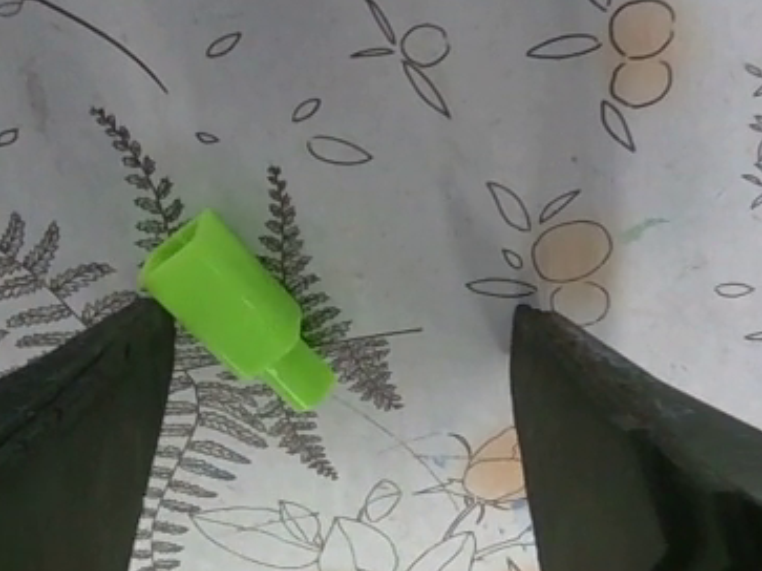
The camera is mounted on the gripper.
The bright green pen cap at (202, 276) length?

4 cm

